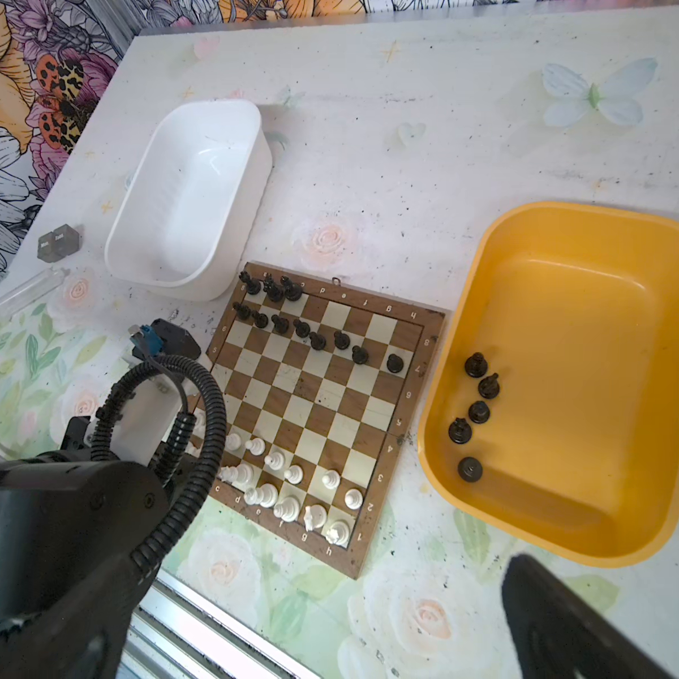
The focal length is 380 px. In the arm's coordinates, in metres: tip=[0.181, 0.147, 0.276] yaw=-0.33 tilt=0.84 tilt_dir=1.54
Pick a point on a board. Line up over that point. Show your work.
Board: pixel (331, 411)
Where the gripper would land: (410, 516)
Error right in the picture: about -0.067 m
Error up in the picture: about 0.089 m
Picture right, in the arm's axes = (cos(yaw), sin(yaw)) = (cos(-0.33), sin(-0.33)) = (0.946, -0.324)
Picture up, in the arm's axes = (-sin(yaw), cos(yaw)) = (0.324, 0.946)
Move = error right * picture right + error up * picture up = -0.067 * (0.946, -0.324) + 0.089 * (0.324, 0.946) = (-0.035, 0.106) m
New position = tip + move = (0.181, 0.147) + (-0.035, 0.106) = (0.146, 0.253) m
Distance to move = sqrt((-0.035)^2 + 0.106^2) = 0.112 m
Already lined up (within 0.02 m)? 0.112 >= 0.02, so no
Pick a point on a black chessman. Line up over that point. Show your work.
Black chessman: pixel (293, 291)
Where the gripper would land: (410, 516)
Error right in the picture: about -0.106 m
Error up in the picture: about 0.214 m
Picture right, in the arm's axes = (cos(yaw), sin(yaw)) = (cos(-0.33), sin(-0.33)) = (0.946, -0.324)
Picture up, in the arm's axes = (-sin(yaw), cos(yaw)) = (0.324, 0.946)
Move = error right * picture right + error up * picture up = -0.106 * (0.946, -0.324) + 0.214 * (0.324, 0.946) = (-0.031, 0.237) m
New position = tip + move = (0.181, 0.147) + (-0.031, 0.237) = (0.150, 0.384) m
Distance to move = sqrt((-0.031)^2 + 0.237^2) = 0.239 m
Already lined up (within 0.02 m)? 0.239 >= 0.02, so no
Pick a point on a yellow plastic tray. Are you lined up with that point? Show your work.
Yellow plastic tray: pixel (595, 295)
Where the gripper would land: (410, 516)
Error right in the picture: about 0.177 m
Error up in the picture: about 0.175 m
Picture right, in the arm's axes = (cos(yaw), sin(yaw)) = (cos(-0.33), sin(-0.33)) = (0.946, -0.324)
Picture up, in the arm's axes = (-sin(yaw), cos(yaw)) = (0.324, 0.946)
Move = error right * picture right + error up * picture up = 0.177 * (0.946, -0.324) + 0.175 * (0.324, 0.946) = (0.224, 0.108) m
New position = tip + move = (0.181, 0.147) + (0.224, 0.108) = (0.405, 0.255) m
Distance to move = sqrt(0.224^2 + 0.108^2) = 0.249 m
Lined up (within 0.02 m)? 0.249 >= 0.02, so no
